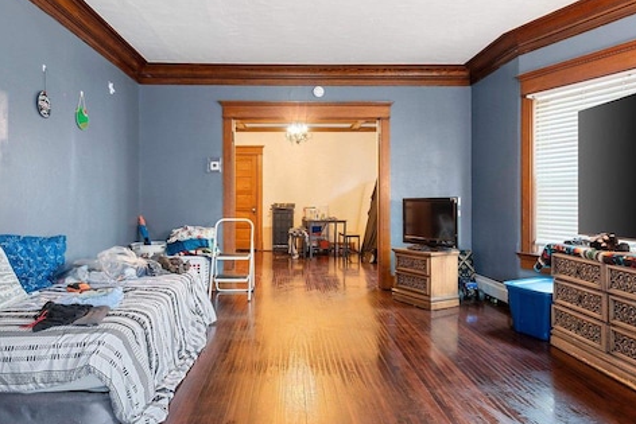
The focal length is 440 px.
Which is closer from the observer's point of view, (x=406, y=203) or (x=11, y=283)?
(x=11, y=283)

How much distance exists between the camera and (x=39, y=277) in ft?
9.81

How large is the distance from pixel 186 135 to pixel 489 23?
3.65m

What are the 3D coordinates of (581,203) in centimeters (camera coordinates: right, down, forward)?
(193, -6, 328)

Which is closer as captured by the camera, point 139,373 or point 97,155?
point 139,373

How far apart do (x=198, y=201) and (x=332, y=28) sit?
8.73 feet

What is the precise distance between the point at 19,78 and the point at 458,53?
4340 mm

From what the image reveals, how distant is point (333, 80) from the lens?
5547 millimetres

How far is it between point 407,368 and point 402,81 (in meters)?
3.78

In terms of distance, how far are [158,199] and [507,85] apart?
4.31m

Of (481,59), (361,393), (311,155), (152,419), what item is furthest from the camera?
(311,155)

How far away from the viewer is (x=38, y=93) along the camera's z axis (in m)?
3.26

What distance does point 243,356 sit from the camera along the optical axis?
3.24 metres

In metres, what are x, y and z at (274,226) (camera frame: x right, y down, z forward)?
(-1.01, 0.34, 10.08)

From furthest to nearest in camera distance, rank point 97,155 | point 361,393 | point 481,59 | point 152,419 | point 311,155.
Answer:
point 311,155, point 481,59, point 97,155, point 361,393, point 152,419

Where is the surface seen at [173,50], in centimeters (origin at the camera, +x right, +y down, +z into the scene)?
(-163, -182, 488)

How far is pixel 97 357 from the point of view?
204 centimetres

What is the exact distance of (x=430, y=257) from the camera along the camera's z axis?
477cm

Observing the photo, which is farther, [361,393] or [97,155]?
[97,155]

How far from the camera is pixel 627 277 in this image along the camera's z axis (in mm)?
2737

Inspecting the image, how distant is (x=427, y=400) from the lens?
2544 mm

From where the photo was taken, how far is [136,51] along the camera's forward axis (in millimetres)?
4925

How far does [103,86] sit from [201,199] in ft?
5.76
